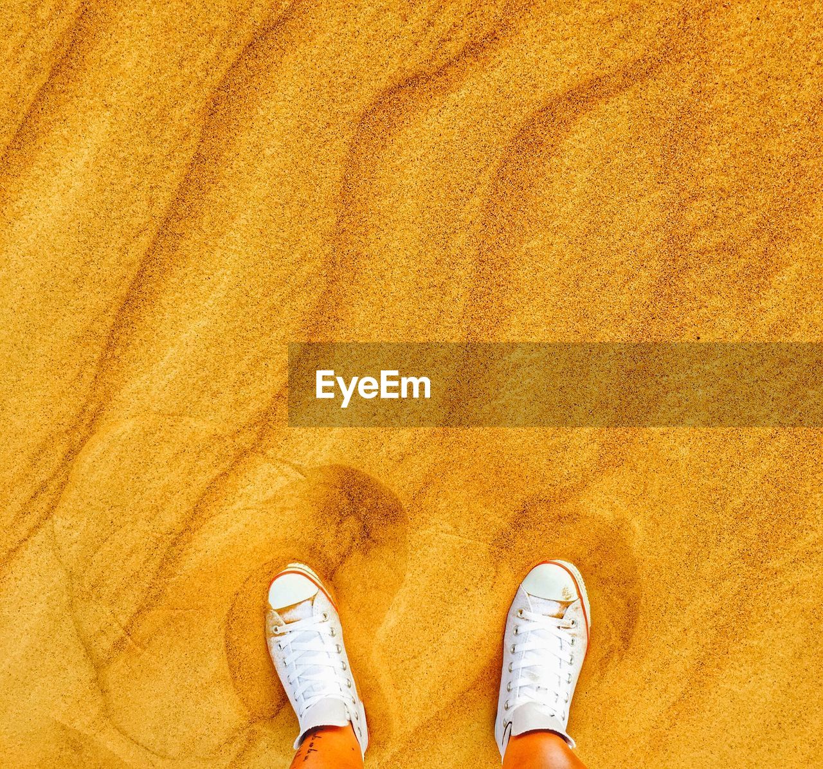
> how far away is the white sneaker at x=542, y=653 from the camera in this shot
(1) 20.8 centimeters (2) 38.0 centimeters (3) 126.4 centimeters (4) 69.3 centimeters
(4)
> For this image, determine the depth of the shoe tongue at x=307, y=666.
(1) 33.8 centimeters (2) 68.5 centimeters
(2)
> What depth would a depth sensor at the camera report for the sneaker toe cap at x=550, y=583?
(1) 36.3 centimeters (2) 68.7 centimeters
(2)
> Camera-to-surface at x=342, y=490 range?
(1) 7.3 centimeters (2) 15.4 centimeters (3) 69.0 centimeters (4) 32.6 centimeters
(3)
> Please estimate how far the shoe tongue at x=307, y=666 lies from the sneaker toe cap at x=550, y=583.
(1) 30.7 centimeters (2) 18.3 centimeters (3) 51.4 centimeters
(1)
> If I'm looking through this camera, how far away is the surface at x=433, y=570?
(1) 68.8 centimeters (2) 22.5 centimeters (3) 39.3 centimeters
(1)
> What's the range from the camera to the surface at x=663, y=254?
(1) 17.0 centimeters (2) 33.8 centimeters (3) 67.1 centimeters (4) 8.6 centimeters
(3)
